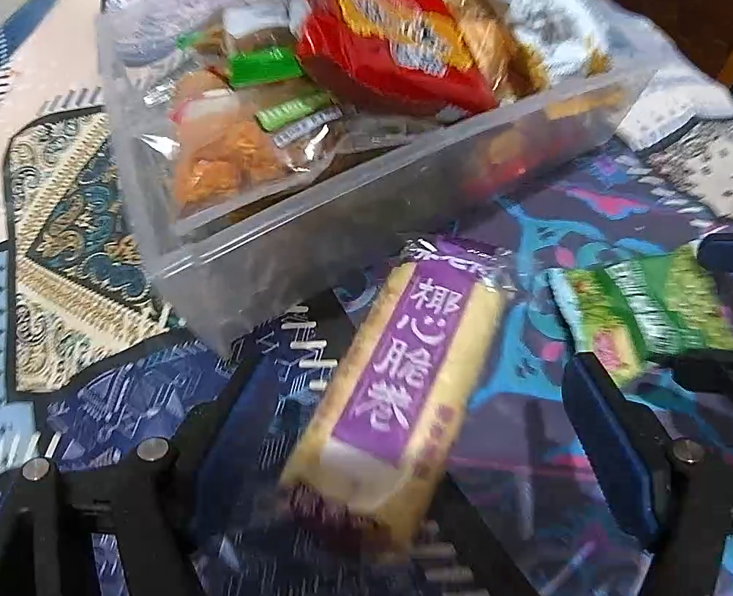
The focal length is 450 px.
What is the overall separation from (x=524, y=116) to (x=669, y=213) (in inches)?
4.62

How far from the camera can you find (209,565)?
128 mm

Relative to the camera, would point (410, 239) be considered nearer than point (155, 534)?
No

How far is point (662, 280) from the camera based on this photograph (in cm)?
15.7

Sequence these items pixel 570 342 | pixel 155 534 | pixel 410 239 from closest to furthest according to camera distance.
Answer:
pixel 155 534 < pixel 570 342 < pixel 410 239

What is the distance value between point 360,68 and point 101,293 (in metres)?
0.158

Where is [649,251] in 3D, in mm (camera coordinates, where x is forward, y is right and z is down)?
(181, 133, -19)

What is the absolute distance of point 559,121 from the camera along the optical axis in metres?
0.166

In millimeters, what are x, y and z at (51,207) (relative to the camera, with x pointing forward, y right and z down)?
(214, -188, -45)

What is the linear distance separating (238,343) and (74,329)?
8.6 cm

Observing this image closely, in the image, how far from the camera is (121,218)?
0.207m

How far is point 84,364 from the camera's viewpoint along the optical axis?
0.563 feet

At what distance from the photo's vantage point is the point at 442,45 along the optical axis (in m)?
0.140

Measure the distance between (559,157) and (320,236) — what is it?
13.8cm

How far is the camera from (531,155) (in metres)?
0.182

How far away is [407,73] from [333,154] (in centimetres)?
3.3

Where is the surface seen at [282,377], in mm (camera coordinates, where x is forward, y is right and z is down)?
(168, -32, 30)

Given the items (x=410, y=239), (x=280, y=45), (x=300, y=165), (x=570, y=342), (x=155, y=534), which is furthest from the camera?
(x=410, y=239)

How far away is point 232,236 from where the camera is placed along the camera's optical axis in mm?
115

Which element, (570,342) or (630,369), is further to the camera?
(570,342)

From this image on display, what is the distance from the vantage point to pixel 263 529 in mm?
135

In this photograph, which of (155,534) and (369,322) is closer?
(155,534)

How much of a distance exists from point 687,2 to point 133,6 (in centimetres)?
196.9
